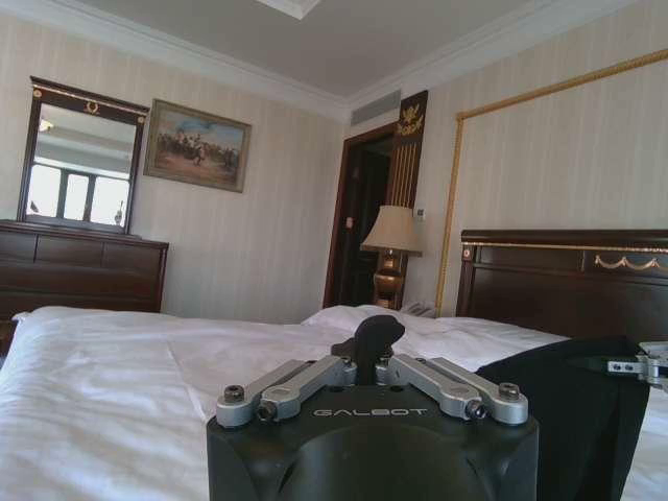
### How far from the surface at (549, 324) is the T-shirt at (569, 408)?
a) 1.90m
b) 3.71m
a)

### How far from the surface at (575, 290) is the surface at (60, 355)?
a) 4.29m
b) 2.07m
b)

### How far from the surface at (358, 96) is the surface at (198, 225)?
a) 0.47m
b) 0.94m
c) 3.84m
d) 1.90m
d)

### How far from the surface at (146, 98) is the surface at (451, 275)?
a) 2.68m
b) 1.30m
c) 1.87m
d) 0.91m
a)

### The surface at (451, 275) is how far from the camera?
a) 5.19m
b) 19.16m
c) 2.70m
d) 9.97m
c)

### Which is more close to camera, the T-shirt at (569, 408) or the surface at (549, 324)?
a) the T-shirt at (569, 408)
b) the surface at (549, 324)
a)

### Where along the depth axis is the surface at (575, 290), counting from the camera?
a) 0.93m
b) 4.23m
c) 0.43m
d) 1.98m
d)

### I want the depth gap: how far behind the surface at (60, 355) is the surface at (358, 96)?
a) 8.34m
b) 2.96m
c) 1.77m
d) 4.97m
b)

